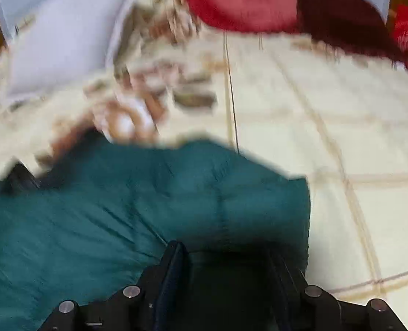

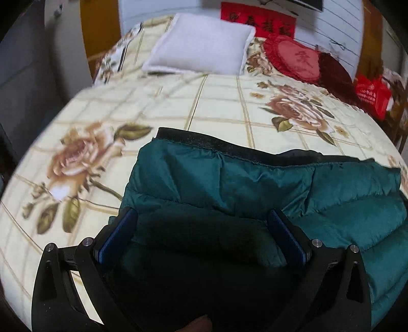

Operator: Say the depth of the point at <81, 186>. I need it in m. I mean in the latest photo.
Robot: Around 0.181 metres
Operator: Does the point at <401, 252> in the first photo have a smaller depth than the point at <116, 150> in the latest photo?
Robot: Yes
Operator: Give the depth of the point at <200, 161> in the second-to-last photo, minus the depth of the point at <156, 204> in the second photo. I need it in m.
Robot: 0.030 metres
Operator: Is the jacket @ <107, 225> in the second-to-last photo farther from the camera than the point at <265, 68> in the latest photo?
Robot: No
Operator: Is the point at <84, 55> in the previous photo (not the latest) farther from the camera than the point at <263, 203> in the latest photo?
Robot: Yes
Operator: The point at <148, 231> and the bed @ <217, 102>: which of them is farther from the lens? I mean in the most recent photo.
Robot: The bed @ <217, 102>
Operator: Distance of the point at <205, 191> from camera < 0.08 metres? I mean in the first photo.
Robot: No
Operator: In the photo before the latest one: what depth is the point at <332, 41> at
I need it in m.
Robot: Around 0.544 metres
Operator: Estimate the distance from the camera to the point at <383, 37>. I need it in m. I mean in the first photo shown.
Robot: Around 0.545 metres
